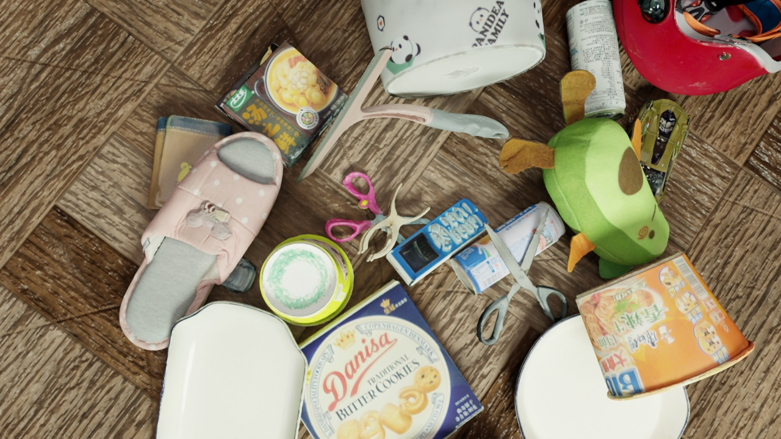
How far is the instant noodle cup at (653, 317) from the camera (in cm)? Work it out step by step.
Edge pixels: (609, 397), (748, 339)
Real size across the line of sight ≈ 15.8 cm
Size in the image = √((748 − 609)² + (397 − 339)²) = 151 px
Focal length ≈ 560 px
Distance = focal length × real size ÷ size in the image = 560 × 15.8 ÷ 151 = 58.6 cm
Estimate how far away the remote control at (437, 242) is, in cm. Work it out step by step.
Edge pixels: (397, 271), (479, 210)
Real size across the line of sight ≈ 12.5 cm
Size in the image = √((479 − 397)² + (271 − 210)²) = 102 px
Distance = focal length × real size ÷ size in the image = 560 × 12.5 ÷ 102 = 68.6 cm
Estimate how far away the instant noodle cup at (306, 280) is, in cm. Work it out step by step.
Edge pixels: (259, 280), (353, 280)
Real size across the line of sight ≈ 10.5 cm
Size in the image = 353 − 259 = 94 px
Distance = focal length × real size ÷ size in the image = 560 × 10.5 ÷ 94 = 62.6 cm
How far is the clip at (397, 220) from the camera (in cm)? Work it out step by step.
Edge pixels: (358, 254), (429, 208)
Real size across the line of sight ≈ 10.2 cm
Size in the image = √((429 − 358)² + (254 − 208)²) = 85 px
Distance = focal length × real size ÷ size in the image = 560 × 10.2 ÷ 85 = 67.2 cm
